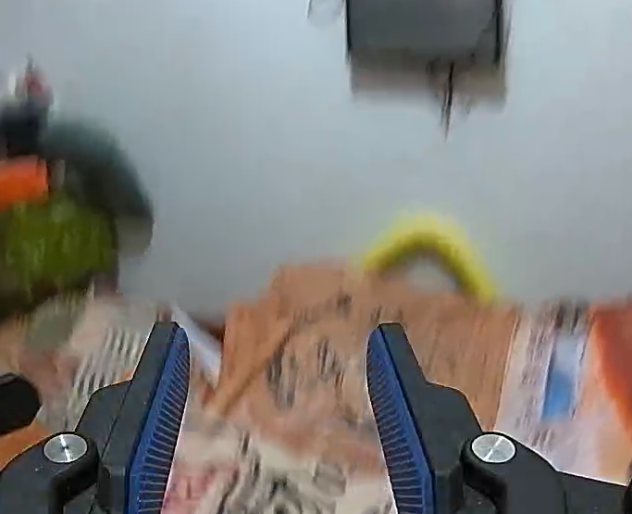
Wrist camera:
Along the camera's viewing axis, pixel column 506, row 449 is 0.08 m out.
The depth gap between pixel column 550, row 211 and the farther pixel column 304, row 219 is 0.25 m.
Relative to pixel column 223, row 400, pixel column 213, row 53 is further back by 0.90 m.
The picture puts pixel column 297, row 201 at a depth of 1.66 m.
